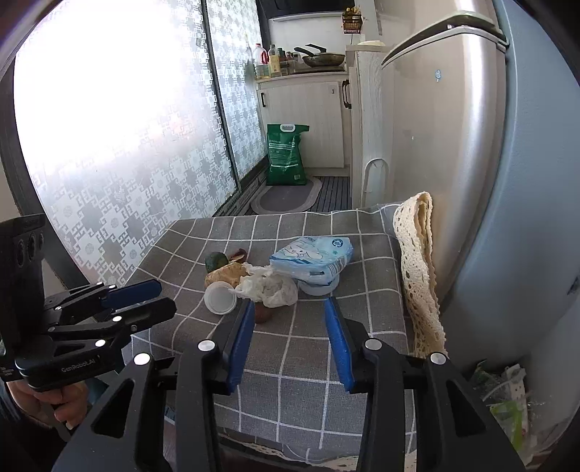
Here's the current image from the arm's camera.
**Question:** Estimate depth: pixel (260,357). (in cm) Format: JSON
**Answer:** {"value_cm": 14.7}

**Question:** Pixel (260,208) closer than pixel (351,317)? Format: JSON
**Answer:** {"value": false}

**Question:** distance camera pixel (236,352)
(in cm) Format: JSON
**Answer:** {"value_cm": 7.7}

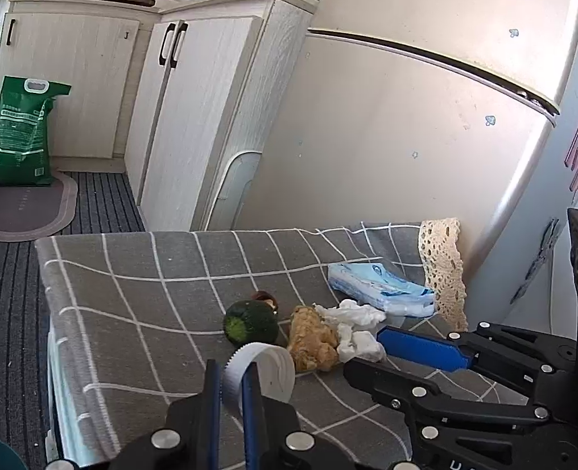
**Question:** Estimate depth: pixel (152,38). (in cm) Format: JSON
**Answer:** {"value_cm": 109.5}

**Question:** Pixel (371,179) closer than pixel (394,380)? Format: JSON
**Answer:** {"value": false}

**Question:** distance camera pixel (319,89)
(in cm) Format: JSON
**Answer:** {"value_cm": 47.8}

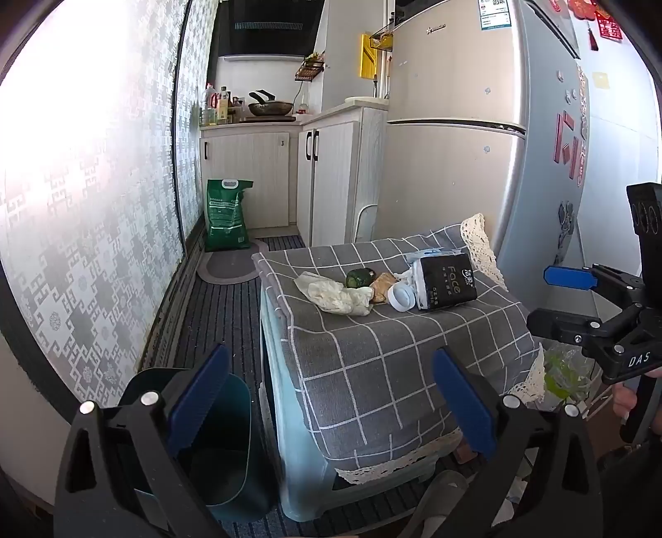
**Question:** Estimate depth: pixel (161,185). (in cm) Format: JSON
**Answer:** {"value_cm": 71.5}

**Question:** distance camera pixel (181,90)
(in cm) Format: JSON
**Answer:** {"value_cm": 83.1}

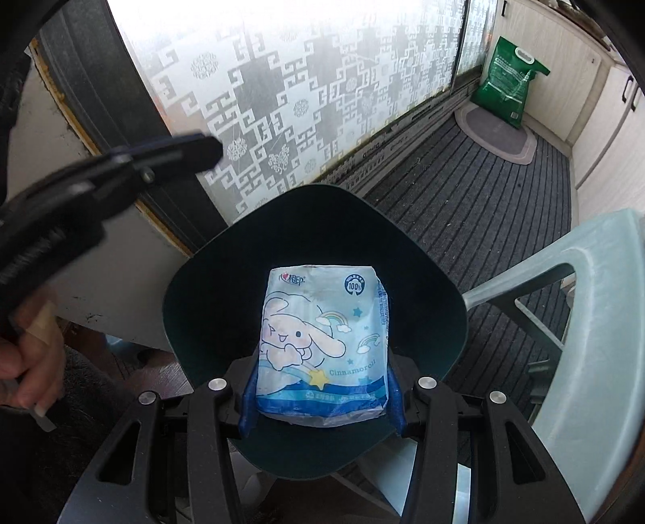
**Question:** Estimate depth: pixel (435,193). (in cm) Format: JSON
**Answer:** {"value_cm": 58.0}

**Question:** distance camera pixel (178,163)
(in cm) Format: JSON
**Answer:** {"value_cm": 7.7}

